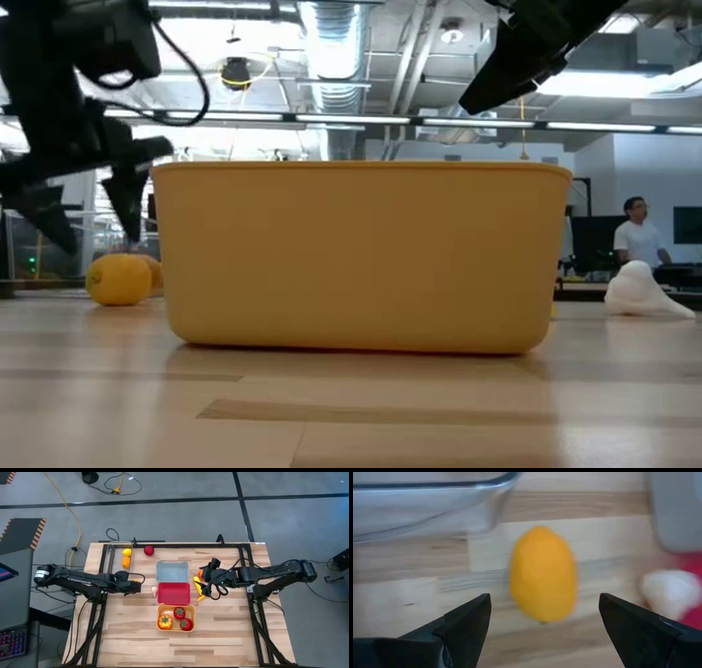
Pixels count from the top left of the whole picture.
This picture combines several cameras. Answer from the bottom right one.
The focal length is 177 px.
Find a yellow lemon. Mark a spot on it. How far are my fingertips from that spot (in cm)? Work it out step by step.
Where the fingertips would meet: at (545, 602), depth ~ 11.0 cm
Yellow lemon: at (543, 573), depth ~ 12.4 cm
Ahead = object depth - fingertip depth = 12.4 - 11.0 = 1.4 cm
Right of the fingertips ~ 0.0 cm
Down from the fingertips ~ -1.8 cm
Distance = sqrt(ahead**2 + right**2 + down**2) = sqrt(1.4**2 + 0.0**2 + (-1.8)**2) = 2.3 cm
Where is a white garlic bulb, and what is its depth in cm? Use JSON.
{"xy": [668, 592], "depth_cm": 15.6}
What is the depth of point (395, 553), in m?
0.148
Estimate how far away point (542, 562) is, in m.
0.124
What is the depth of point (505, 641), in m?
0.161
